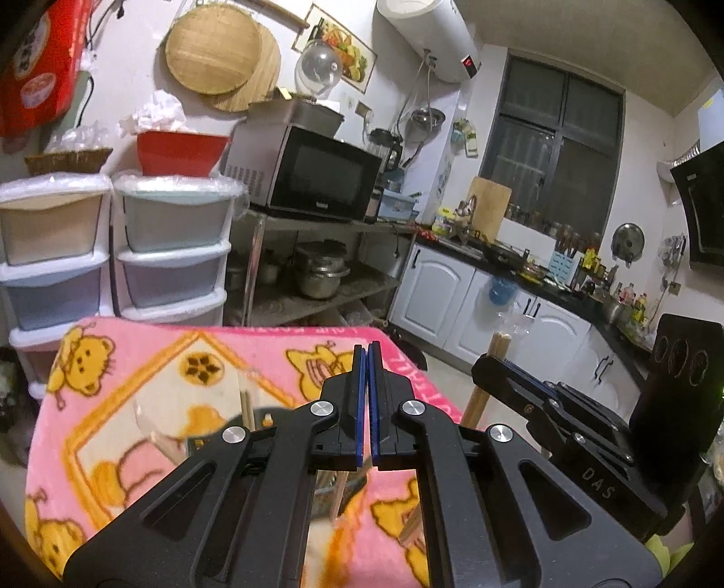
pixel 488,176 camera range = 2017 mm.
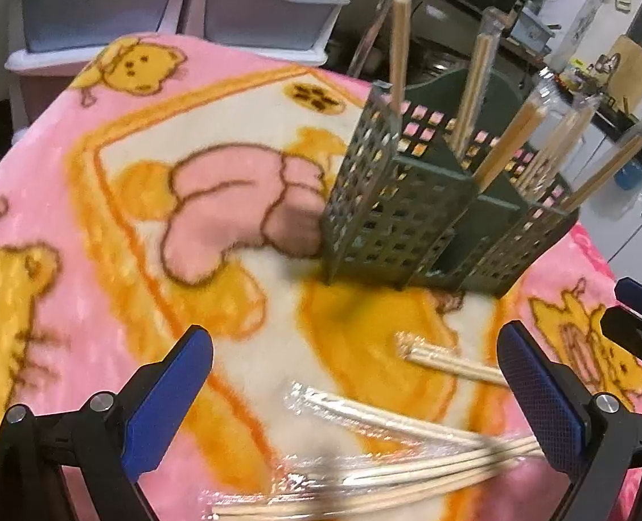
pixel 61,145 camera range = 241 mm.
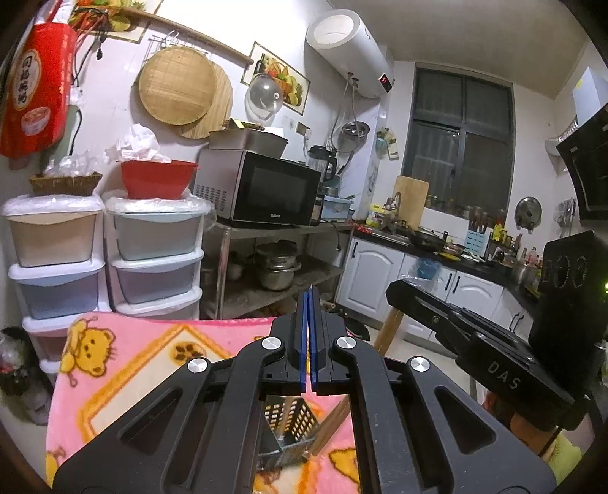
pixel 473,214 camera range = 1723 mm.
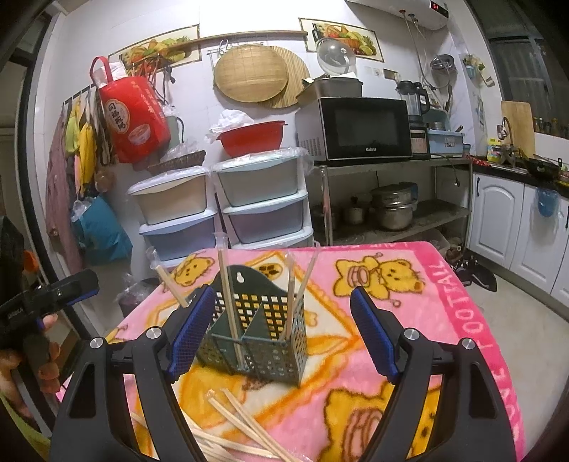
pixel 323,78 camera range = 703 mm.
